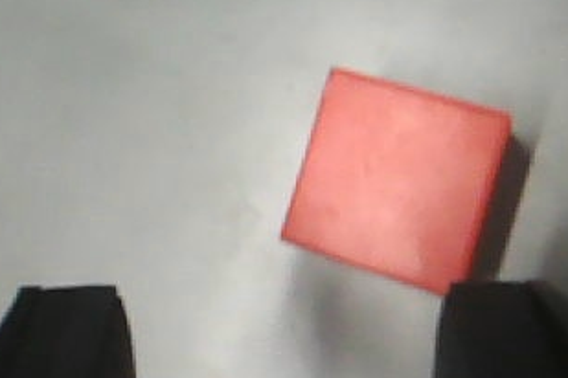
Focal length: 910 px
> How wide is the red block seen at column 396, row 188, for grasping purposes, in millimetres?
34 millimetres
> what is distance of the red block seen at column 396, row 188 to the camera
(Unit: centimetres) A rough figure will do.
17 centimetres
